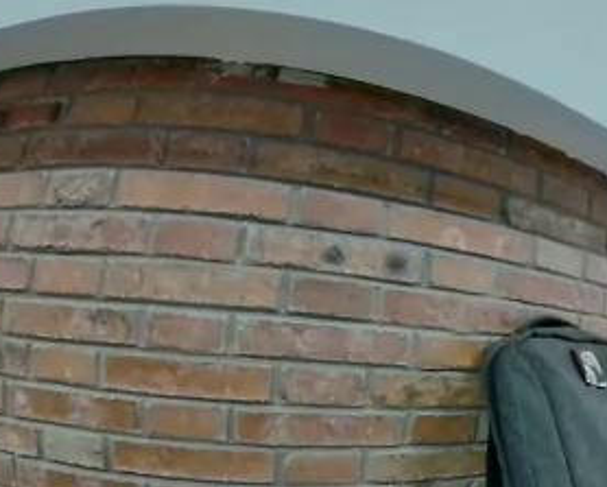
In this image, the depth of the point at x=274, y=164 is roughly 467 millimetres.
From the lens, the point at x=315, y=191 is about 460 millimetres away.
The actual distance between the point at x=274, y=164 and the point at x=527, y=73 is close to 335 millimetres.
